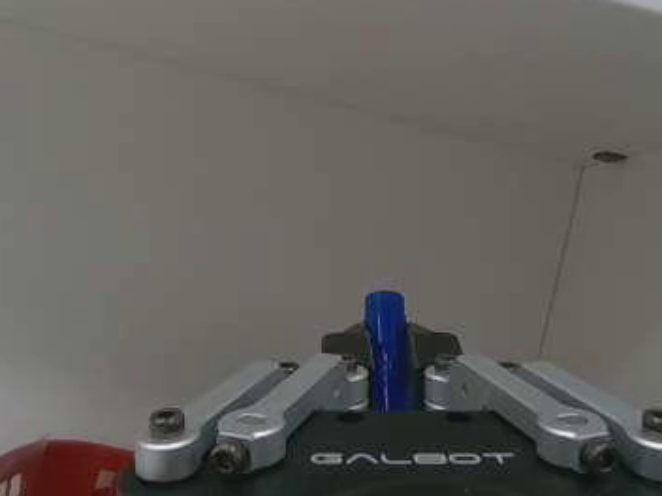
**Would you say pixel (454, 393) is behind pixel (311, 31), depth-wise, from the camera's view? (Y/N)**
N

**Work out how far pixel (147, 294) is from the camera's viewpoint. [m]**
I'd estimate 0.410 m.

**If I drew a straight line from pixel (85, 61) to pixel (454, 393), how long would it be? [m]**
Around 0.314 m.

